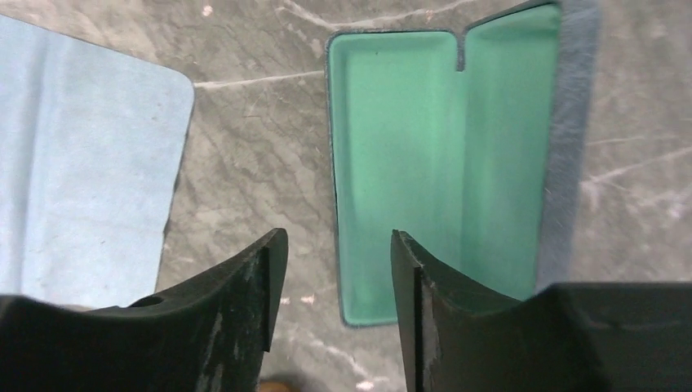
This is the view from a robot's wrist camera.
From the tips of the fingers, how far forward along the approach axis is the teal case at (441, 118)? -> 7.9 cm or so.
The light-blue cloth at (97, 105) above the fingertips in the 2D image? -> Yes.
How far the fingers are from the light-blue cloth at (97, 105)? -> Distance is 13.6 cm.
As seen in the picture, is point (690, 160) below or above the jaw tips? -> In the picture, point (690, 160) is above the jaw tips.
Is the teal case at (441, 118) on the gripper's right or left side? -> Going by the photo, right.
